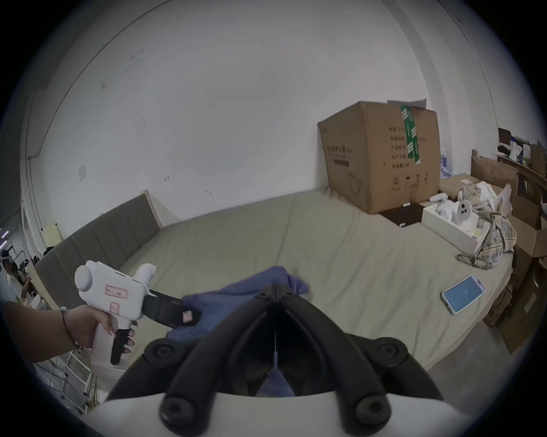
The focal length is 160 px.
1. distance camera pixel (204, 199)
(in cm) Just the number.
121.8
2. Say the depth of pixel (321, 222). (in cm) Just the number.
68.6
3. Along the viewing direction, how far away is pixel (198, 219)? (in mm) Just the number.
1173
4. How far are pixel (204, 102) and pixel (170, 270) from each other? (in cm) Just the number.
113.6
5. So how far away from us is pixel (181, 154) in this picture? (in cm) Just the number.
106.4
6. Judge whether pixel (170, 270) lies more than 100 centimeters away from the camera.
No
